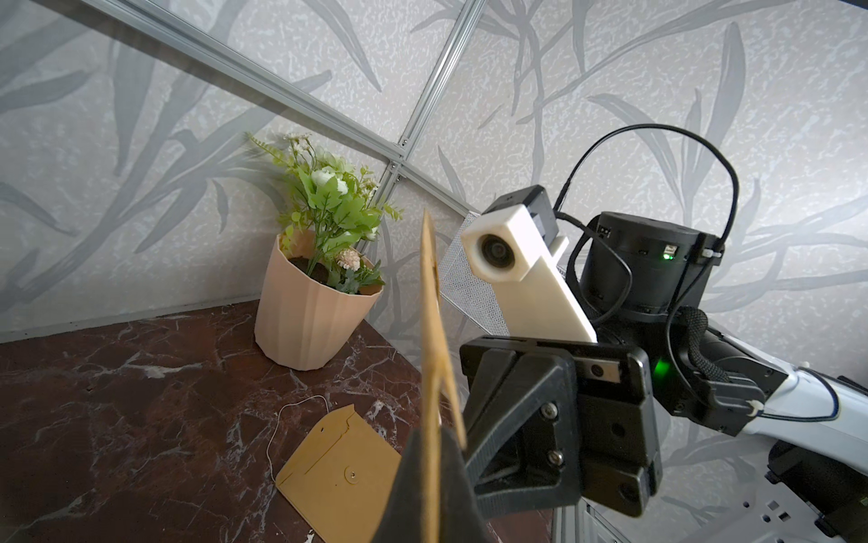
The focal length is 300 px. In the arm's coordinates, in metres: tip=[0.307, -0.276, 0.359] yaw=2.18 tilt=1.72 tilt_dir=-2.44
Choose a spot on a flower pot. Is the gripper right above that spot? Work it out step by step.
Flower pot: at (308, 317)
Spot straight below the gripper: below the picture
Error right in the picture ≈ -0.106 m
Error up in the picture ≈ 0.369 m
Picture right, in the arm's axes = (cos(yaw), sin(yaw)) = (cos(2.18), sin(2.18)) = (-0.572, 0.820)
Picture up, in the arm's axes = (-sin(yaw), cos(yaw)) = (-0.820, -0.572)
Move = error right · picture right + error up · picture up = -0.106 · (-0.572, 0.820) + 0.369 · (-0.820, -0.572) = (-0.242, -0.298) m
Goal = tip + move = (0.307, -0.276) + (-0.242, -0.298) = (0.065, -0.574) m
Distance to move = √((-0.242)² + (-0.298)²) = 0.384 m
Lined up (within 0.02 m)? 0.384 ≥ 0.02, so no
